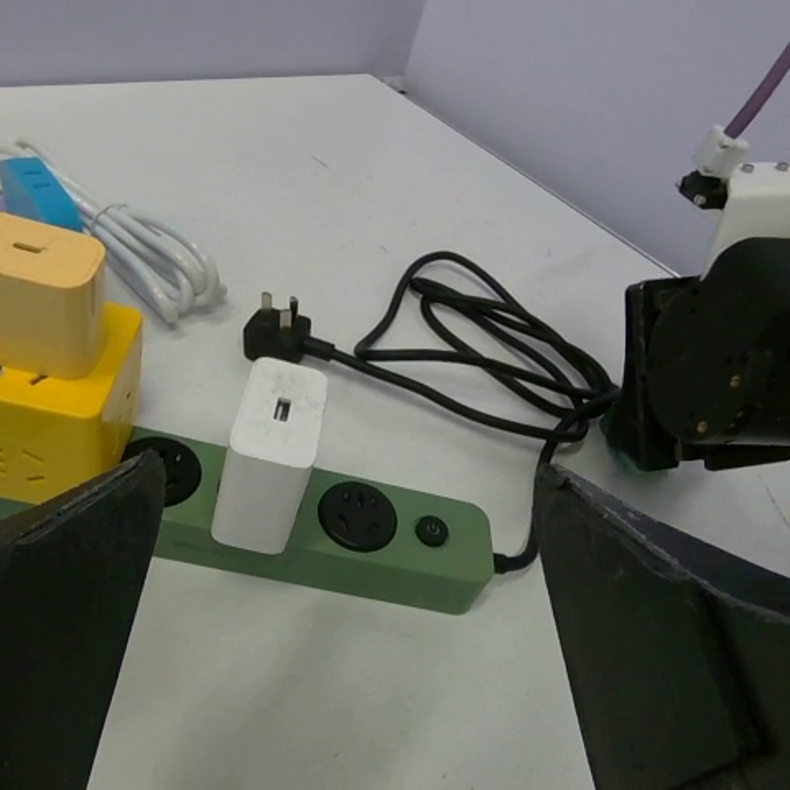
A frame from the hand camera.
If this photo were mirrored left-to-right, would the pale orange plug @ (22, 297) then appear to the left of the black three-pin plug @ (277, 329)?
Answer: No
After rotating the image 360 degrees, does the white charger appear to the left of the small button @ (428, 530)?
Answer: Yes
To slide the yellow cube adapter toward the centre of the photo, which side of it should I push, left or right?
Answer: Left
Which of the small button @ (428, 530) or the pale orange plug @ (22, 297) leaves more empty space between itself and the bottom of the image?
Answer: The pale orange plug
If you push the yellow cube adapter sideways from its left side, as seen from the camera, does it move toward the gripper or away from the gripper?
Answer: Toward the gripper
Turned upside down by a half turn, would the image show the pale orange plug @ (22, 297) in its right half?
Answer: Yes
